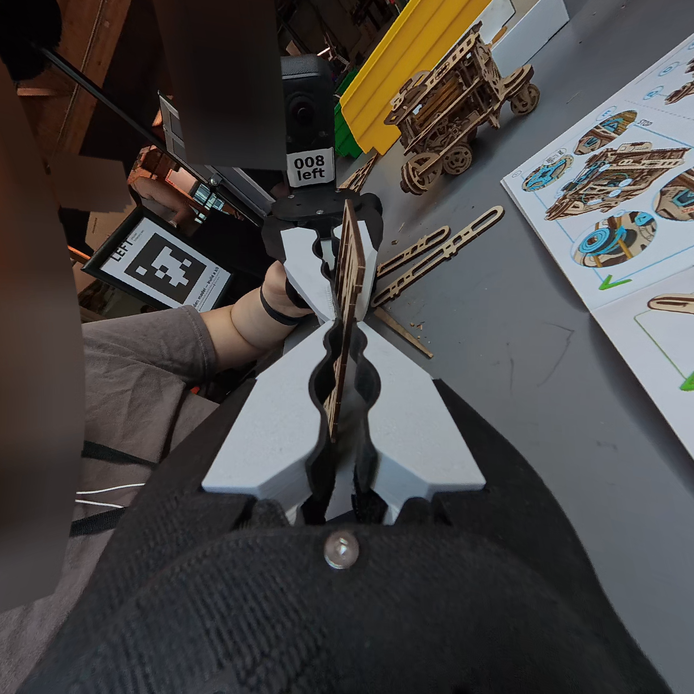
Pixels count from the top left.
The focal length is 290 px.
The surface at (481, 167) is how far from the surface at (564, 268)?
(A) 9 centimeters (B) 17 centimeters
(B)
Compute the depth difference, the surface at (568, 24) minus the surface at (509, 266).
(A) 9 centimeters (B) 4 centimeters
(A)
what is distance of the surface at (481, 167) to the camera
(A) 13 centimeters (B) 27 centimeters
(B)
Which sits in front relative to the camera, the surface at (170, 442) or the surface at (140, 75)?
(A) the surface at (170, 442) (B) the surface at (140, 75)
(A)
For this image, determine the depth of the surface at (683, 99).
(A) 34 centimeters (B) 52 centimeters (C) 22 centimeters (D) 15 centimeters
(D)
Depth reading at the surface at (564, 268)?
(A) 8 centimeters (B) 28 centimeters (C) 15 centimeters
(C)
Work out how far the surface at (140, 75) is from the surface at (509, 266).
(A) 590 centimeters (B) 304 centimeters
(A)
